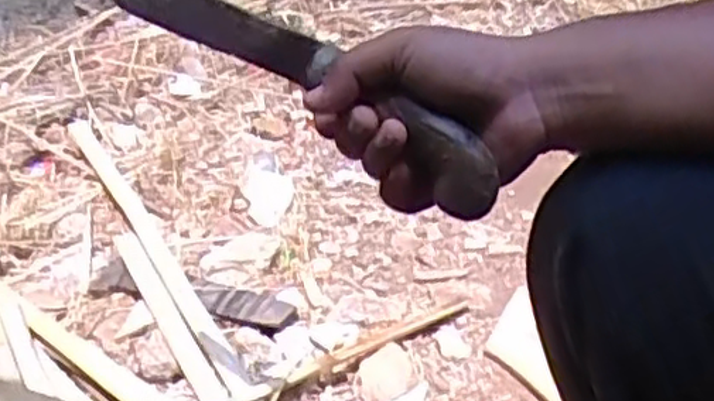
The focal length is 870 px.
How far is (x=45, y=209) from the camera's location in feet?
3.938

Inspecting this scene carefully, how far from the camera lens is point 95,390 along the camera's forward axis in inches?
35.51

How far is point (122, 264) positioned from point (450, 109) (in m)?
0.720

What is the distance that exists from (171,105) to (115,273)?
1.485 feet

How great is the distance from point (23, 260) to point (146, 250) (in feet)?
0.527

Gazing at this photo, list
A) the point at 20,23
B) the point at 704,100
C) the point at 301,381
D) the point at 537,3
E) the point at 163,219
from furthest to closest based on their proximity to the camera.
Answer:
the point at 537,3 → the point at 20,23 → the point at 163,219 → the point at 301,381 → the point at 704,100

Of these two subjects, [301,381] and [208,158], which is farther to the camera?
[208,158]

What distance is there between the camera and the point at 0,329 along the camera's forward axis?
3.066 feet

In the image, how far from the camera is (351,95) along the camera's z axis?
0.462m

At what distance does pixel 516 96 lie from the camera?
1.471 ft

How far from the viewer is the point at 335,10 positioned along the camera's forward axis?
5.932 ft

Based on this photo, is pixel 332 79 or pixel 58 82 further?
pixel 58 82

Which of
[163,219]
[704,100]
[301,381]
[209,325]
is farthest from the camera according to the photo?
[163,219]

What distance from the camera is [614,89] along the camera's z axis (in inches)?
17.27

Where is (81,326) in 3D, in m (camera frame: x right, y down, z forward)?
(-0.308, 0.141, 1.005)

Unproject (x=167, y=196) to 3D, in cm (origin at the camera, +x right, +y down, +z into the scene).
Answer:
(-26.2, -0.6, 122.4)

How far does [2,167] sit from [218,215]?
1.125ft

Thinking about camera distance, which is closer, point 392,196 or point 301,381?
point 392,196

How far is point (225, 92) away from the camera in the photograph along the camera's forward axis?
1477 mm

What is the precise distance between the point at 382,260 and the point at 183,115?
0.491 m

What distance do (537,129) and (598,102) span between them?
3.4cm

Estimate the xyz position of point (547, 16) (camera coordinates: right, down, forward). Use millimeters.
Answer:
(444, -430, 1973)

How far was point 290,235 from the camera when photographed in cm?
114.9
